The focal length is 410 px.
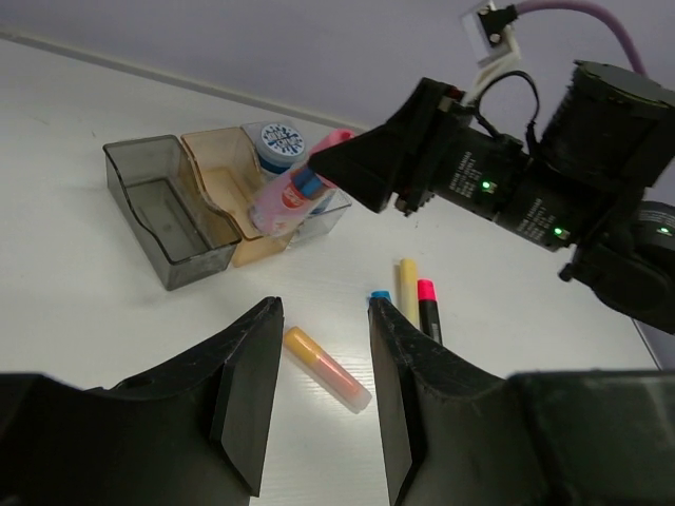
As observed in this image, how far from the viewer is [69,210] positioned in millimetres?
438

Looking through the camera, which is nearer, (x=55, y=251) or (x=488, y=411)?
(x=488, y=411)

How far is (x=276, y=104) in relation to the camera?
0.70 m

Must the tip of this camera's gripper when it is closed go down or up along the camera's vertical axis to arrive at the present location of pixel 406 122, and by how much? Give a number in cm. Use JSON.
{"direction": "up", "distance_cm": 10.9}

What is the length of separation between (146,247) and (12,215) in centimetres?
13.0

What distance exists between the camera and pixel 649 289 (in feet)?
0.82

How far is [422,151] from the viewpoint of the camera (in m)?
0.29

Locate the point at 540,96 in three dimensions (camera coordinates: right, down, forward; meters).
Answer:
(0.377, -0.307, 0.771)

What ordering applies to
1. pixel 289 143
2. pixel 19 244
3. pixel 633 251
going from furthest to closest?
pixel 289 143 → pixel 19 244 → pixel 633 251

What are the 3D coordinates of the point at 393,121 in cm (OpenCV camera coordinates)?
(3.7, -9.5, 28.5)

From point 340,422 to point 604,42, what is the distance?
2.460 ft

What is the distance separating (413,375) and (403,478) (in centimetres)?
1.8

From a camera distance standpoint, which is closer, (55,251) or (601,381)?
(601,381)

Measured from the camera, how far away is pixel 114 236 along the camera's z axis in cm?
44.2

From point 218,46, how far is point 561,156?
55.9 centimetres

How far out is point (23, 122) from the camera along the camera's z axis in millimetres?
473

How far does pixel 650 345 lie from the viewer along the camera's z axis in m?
0.76

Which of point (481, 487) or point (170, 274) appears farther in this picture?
point (170, 274)

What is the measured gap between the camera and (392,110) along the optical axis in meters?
0.76

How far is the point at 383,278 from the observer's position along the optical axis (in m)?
0.56

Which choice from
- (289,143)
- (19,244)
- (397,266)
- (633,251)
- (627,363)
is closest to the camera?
(633,251)

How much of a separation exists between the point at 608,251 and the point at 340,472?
31.2 cm

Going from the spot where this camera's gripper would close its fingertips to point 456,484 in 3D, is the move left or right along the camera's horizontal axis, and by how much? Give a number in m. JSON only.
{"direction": "right", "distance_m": 0.021}

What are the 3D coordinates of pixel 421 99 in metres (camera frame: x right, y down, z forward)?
(0.053, -0.104, 0.269)

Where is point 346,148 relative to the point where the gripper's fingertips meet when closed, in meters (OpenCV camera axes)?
(0.010, -0.100, 0.163)

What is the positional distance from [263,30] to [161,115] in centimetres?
20.0

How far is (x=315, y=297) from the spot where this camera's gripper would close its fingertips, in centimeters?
35.8
